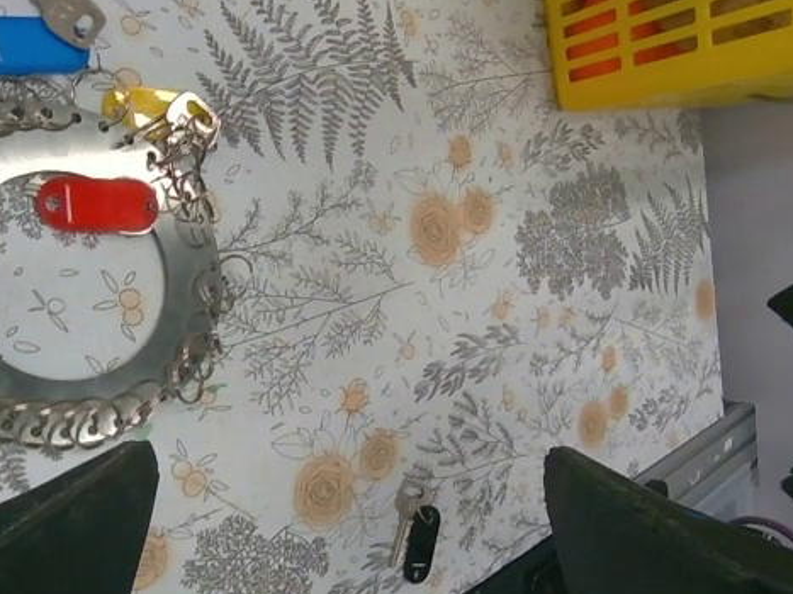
The blue tag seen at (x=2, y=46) is the target; the vertical direction the red key seen at (x=70, y=202) needs to travel in the image is up.
From the blue tag seen at (x=2, y=46), the spot where the silver key seen at (x=70, y=12) is lies, in the camera's frame, 1.9 cm to the right, 2.2 cm up and 1.7 cm forward.
Horizontal centring requires the red key seen at (x=70, y=202) to move toward the right.
